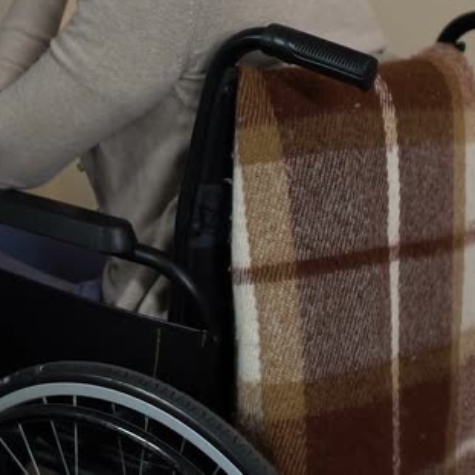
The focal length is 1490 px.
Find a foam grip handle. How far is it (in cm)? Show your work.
Pixel: (319, 55)
Endpoints: (261, 35), (376, 75)
Span in pixels = sqrt((376 - 261)**2 + (75 - 35)**2) = 122 px
True span ~ 12.0 cm
Distance from the camera = focal length * true span / span in pixels = 1490 * 12.0 / 122 = 146.6 cm
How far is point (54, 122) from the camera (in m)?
1.603
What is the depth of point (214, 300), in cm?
163.7
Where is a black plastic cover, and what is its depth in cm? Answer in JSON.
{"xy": [51, 219], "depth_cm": 159.0}
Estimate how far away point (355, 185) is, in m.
1.614
